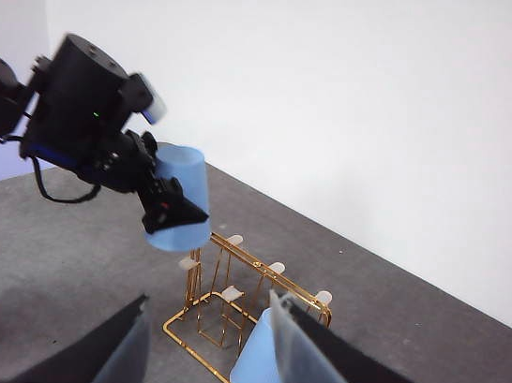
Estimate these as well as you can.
Going 50 cm along the direction the fingers point: short of the blue cup at x=184, y=163 still?
A) Yes B) No
B) No
In this wrist-cam shot, is the blue cup at x=184, y=163 on the left or the right side of the fingers?
A) left B) right
A) left
